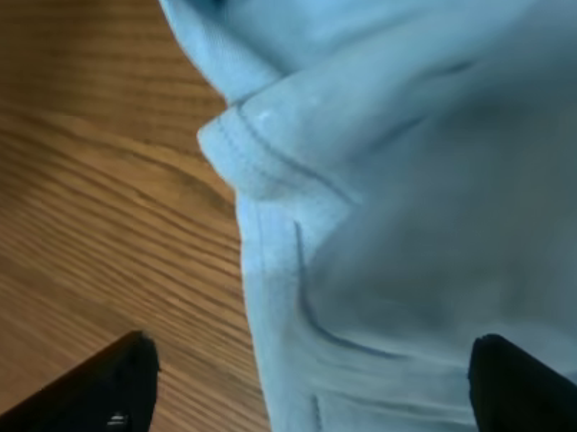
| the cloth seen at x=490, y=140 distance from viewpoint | 129 millimetres |
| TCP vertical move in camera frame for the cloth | up |
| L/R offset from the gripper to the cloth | 49 millimetres to the right |
